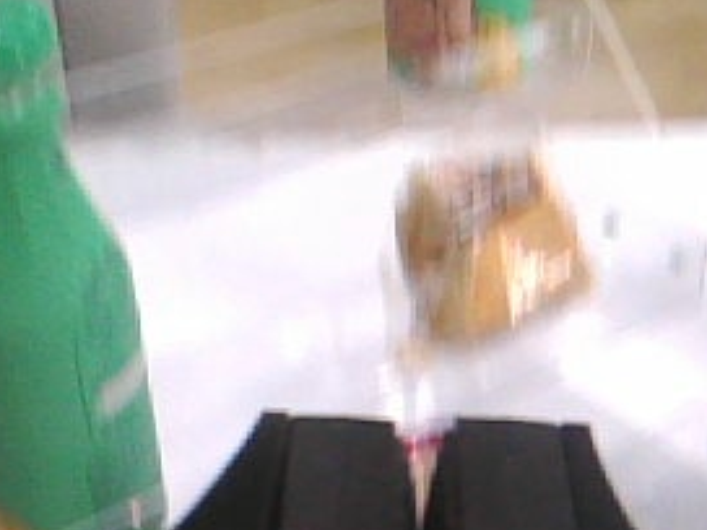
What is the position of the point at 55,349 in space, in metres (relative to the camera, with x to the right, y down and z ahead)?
(-0.090, 0.025, 0.395)

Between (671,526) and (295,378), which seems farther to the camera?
(295,378)

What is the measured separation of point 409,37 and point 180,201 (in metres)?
0.38

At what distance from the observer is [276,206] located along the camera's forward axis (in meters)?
0.89

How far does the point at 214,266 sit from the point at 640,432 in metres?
0.30

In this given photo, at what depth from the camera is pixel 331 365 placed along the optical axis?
71.8cm

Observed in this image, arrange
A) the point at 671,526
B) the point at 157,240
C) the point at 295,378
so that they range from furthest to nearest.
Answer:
the point at 157,240, the point at 295,378, the point at 671,526

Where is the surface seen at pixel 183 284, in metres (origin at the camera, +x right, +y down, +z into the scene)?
(-0.106, 0.012, 0.806)

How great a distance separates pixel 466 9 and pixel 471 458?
44.9cm

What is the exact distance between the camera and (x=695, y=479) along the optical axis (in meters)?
0.62

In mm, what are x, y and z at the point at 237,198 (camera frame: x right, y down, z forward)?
(-81, -47, 900)

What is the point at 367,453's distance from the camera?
0.11m

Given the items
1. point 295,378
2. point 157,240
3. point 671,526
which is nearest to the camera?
point 671,526

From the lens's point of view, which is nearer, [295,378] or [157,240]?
[295,378]

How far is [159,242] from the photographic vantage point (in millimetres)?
853

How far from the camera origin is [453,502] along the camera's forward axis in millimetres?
100

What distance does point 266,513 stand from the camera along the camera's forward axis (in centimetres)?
9.8

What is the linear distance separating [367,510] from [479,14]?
1.502 feet

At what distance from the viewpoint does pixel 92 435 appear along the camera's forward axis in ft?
1.36

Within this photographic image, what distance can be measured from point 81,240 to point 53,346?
0.03 metres

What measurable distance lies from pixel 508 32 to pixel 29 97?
246 millimetres

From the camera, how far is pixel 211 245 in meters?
0.85
